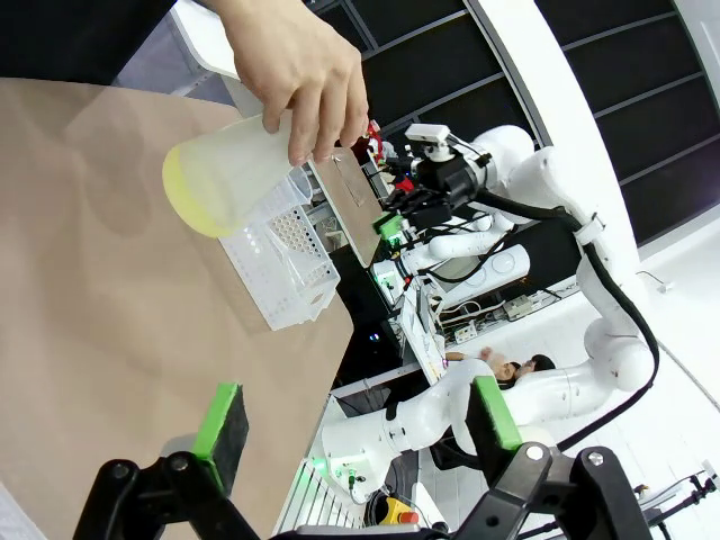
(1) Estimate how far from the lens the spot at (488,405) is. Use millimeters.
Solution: 126
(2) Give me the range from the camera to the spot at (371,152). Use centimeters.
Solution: 373.0
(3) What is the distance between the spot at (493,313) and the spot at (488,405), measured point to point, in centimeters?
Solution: 499.8
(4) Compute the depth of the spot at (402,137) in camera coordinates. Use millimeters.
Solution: 4335
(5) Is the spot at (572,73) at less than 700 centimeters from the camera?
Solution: Yes.
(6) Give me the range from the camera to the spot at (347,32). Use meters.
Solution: 3.970
